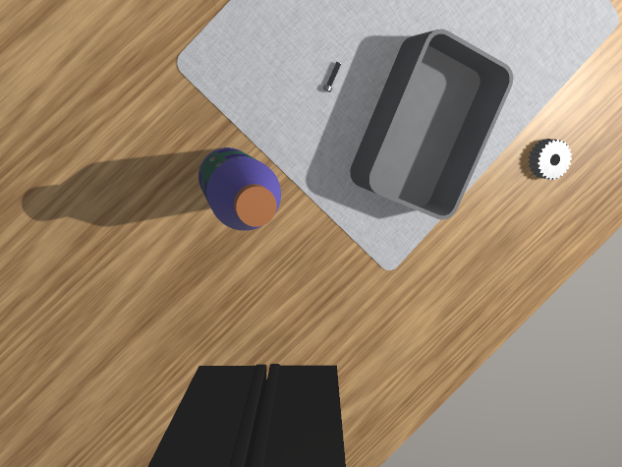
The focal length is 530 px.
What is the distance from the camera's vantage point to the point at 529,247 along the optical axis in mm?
675

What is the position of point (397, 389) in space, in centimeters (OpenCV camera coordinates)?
(10.9, 19.7, 67.0)

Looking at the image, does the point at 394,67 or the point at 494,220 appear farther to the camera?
the point at 494,220

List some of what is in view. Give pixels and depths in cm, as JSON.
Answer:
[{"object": "bin", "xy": [431, 123], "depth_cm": 59.5}, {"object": "bottle", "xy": [239, 189], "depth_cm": 40.6}, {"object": "gear", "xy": [549, 158], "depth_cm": 63.1}, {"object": "bolt", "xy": [332, 78], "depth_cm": 54.9}]

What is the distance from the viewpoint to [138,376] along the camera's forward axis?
575mm

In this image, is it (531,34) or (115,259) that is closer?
(115,259)

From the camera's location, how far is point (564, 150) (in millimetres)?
634

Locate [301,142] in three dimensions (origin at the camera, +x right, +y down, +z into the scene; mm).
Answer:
(-10, -96, 563)

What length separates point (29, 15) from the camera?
473 mm

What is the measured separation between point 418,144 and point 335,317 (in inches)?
8.65

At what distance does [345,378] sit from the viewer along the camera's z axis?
25.42 inches

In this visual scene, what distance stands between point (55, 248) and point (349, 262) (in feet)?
1.01

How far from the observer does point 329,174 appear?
0.58 m

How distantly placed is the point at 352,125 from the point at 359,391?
32.2 centimetres

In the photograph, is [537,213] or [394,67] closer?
[394,67]

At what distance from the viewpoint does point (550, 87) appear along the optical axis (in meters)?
0.63

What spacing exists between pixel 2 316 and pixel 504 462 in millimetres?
1833

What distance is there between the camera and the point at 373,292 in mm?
629
